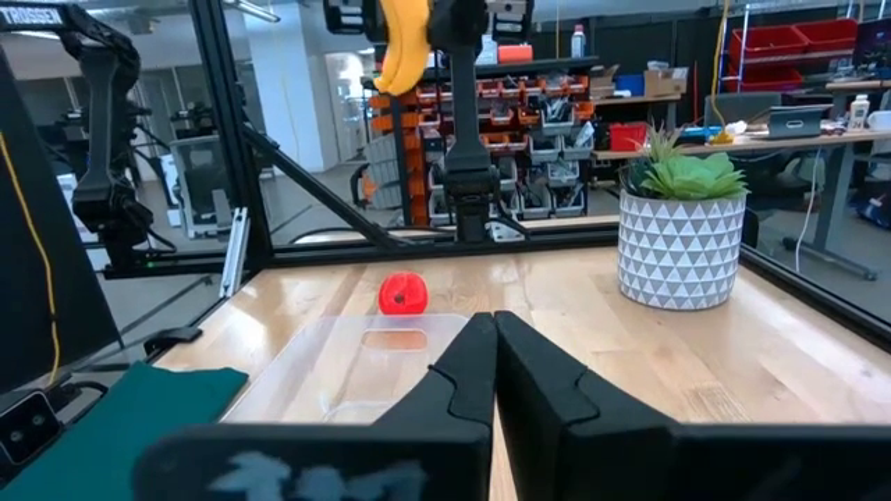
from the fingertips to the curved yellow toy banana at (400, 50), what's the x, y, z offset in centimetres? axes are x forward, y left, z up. (22.5, 4.6, 16.8)
